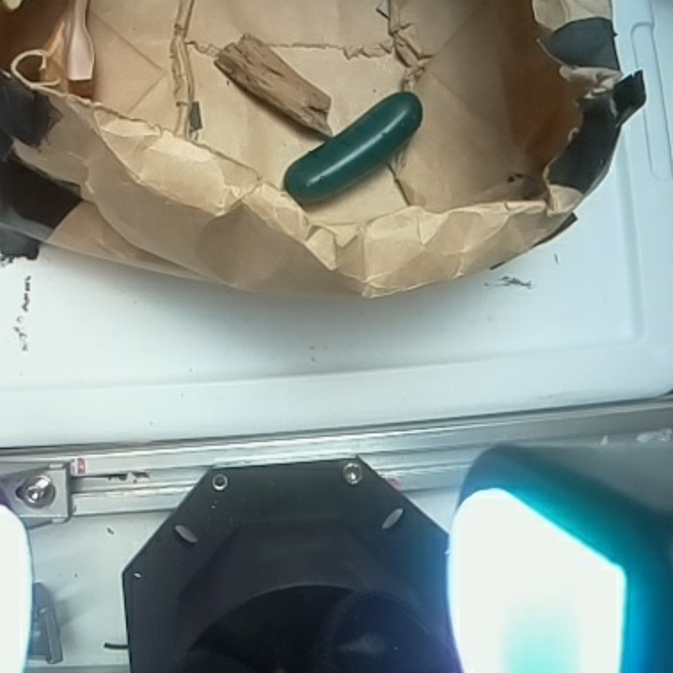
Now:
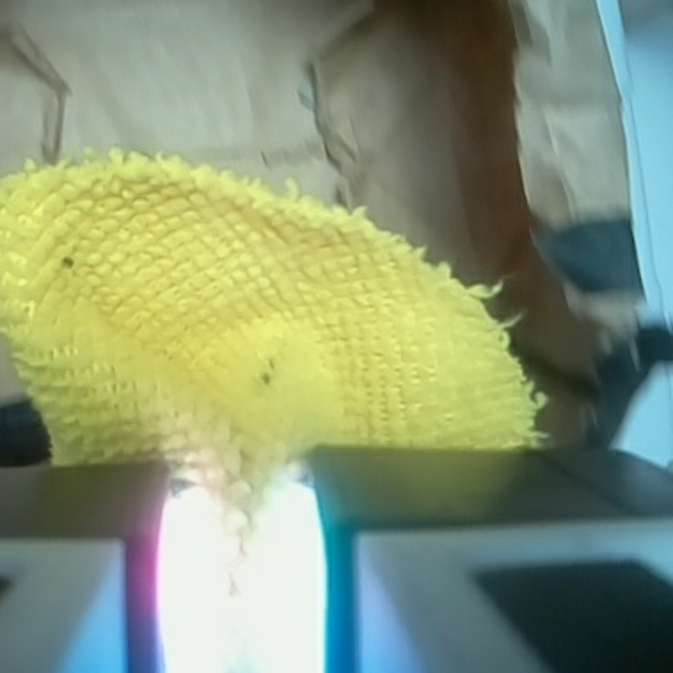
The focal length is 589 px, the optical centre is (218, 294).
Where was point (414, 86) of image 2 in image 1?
[469, 7]
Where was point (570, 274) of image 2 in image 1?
[564, 59]
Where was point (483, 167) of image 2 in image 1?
[523, 70]
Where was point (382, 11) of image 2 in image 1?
out of view
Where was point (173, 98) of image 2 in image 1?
[277, 0]
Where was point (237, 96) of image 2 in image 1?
[327, 3]
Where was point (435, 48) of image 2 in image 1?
out of view
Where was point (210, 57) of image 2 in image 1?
out of view
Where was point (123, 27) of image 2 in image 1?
out of view
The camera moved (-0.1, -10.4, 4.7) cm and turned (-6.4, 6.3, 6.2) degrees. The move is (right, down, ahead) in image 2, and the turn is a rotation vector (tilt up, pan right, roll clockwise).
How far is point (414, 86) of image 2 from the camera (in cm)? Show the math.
Same point in image 1: (469, 7)
Lens distortion: too large to triangulate
Estimated depth ≈ 23.3 cm
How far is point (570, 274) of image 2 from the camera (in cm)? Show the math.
Same point in image 1: (564, 59)
Lens distortion: too large to triangulate
Estimated depth ≈ 13.7 cm
